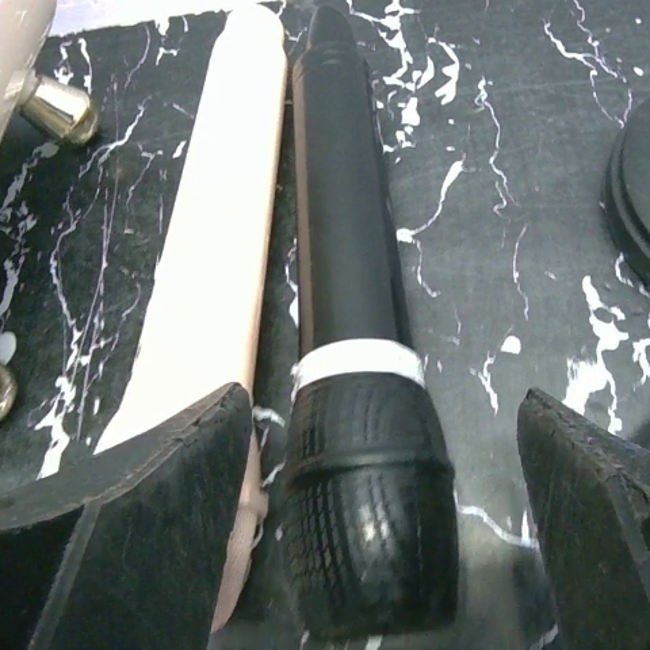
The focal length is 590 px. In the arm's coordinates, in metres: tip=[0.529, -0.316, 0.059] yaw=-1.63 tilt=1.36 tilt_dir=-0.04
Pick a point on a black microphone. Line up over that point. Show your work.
Black microphone: at (367, 473)
Where the gripper would land: (382, 400)
Offset right in the picture ≈ -0.003 m
Offset up in the picture ≈ -0.019 m
Picture right, in the arm's axes = (cos(yaw), sin(yaw)) = (cos(-1.63), sin(-1.63)) = (-0.059, -0.998)
Picture up, in the arm's axes = (-sin(yaw), cos(yaw)) = (0.998, -0.059)
Move = offset right · picture right + offset up · picture up = -0.003 · (-0.059, -0.998) + (-0.019) · (0.998, -0.059) = (-0.019, 0.004) m
Target = tip + move = (0.529, -0.316) + (-0.019, 0.004) = (0.510, -0.312) m
Length of the move = √((-0.019)² + 0.004²) = 0.019 m
Lined up already (within 0.02 m)? 0.019 < 0.02, so yes
